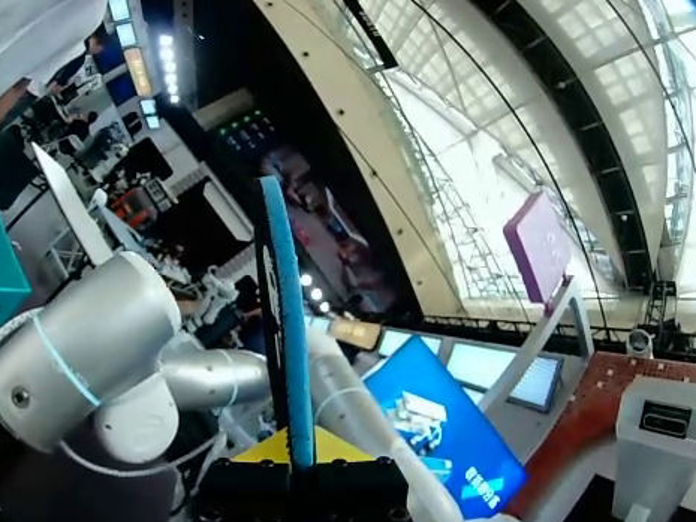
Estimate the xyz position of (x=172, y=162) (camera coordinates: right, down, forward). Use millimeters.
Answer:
(-3866, -2401, 6198)

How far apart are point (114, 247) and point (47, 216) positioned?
1.604 meters

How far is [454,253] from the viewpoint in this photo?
20.695 feet

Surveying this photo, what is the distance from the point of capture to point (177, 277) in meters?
4.662

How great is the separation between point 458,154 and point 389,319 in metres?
3.699

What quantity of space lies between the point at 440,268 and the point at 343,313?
2.330 m

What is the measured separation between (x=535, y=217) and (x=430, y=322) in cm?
458.8

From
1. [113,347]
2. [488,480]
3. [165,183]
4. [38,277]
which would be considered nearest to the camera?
[113,347]

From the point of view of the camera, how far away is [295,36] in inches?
215.54

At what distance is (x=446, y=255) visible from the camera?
6686mm

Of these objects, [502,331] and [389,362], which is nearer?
[389,362]

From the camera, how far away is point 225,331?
10.569 feet

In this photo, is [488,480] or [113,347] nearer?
[113,347]

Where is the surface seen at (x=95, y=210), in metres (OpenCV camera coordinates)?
(-2.294, -0.575, 2.226)

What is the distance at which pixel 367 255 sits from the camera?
7025 millimetres

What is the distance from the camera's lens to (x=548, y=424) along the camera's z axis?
1.917 meters

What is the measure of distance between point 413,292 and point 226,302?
4.582 meters

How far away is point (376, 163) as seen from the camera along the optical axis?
6.481 m

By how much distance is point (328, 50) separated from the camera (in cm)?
578.2

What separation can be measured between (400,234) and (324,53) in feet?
14.122

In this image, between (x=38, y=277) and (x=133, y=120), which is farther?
(x=133, y=120)

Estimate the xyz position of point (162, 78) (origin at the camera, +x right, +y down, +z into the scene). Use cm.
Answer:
(-400.3, -444.1, 550.5)

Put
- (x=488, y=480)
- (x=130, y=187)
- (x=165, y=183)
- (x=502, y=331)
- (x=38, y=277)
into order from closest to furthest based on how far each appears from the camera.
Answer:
(x=488, y=480) → (x=38, y=277) → (x=502, y=331) → (x=130, y=187) → (x=165, y=183)
